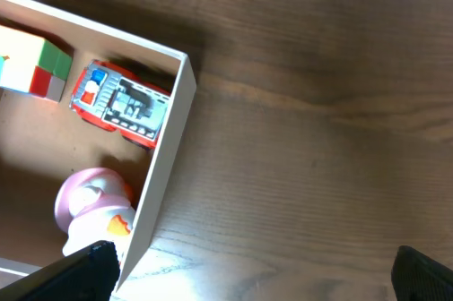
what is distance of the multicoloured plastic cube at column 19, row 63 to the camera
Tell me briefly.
Roughly 243 mm.

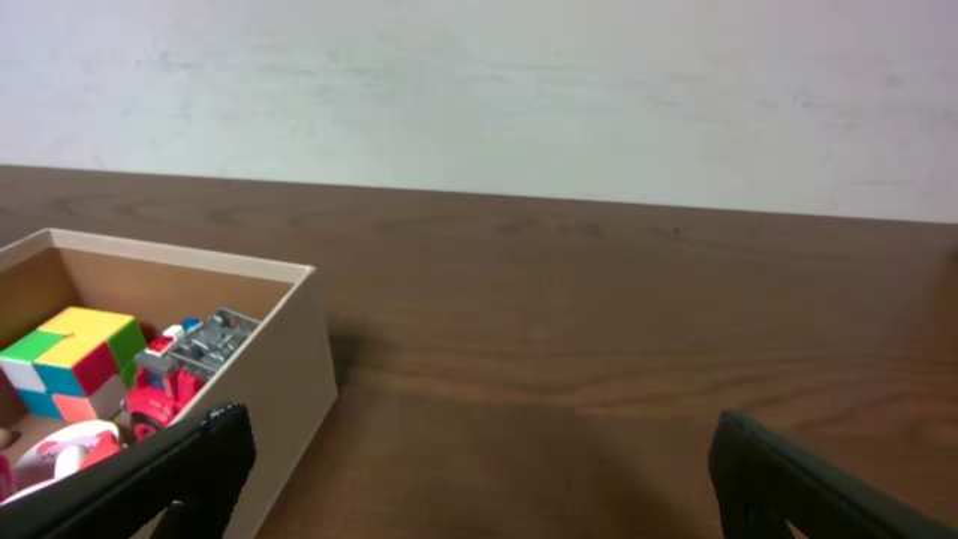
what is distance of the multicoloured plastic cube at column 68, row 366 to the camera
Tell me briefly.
Roughly 270 mm.

